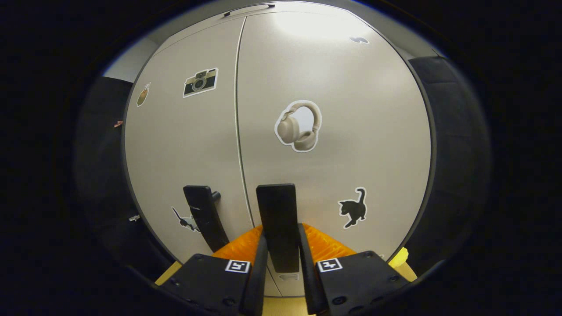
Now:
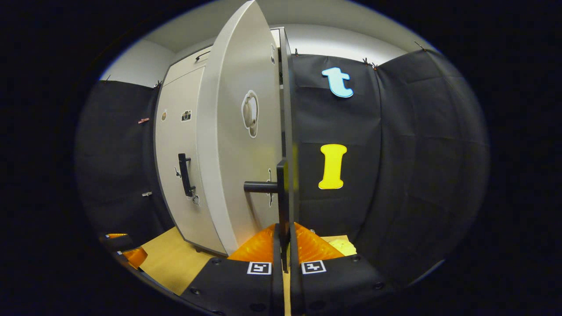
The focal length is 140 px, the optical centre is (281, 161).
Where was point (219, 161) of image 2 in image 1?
moved
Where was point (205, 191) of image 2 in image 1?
moved
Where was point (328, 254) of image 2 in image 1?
on the gripper
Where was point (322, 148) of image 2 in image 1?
hidden
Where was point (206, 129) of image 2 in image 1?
moved
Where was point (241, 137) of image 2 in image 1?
moved
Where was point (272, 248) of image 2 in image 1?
on the gripper
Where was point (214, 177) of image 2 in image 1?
moved
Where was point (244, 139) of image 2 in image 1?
moved
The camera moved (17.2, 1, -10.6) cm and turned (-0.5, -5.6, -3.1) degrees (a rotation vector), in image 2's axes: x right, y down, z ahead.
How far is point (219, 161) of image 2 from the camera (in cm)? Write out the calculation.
In image 1: it moved, so can't triangulate
Depth by eye ≈ 7.1 cm
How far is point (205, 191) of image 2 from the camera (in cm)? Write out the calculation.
In image 1: it moved, so can't triangulate
Depth by eye ≈ 7.2 cm
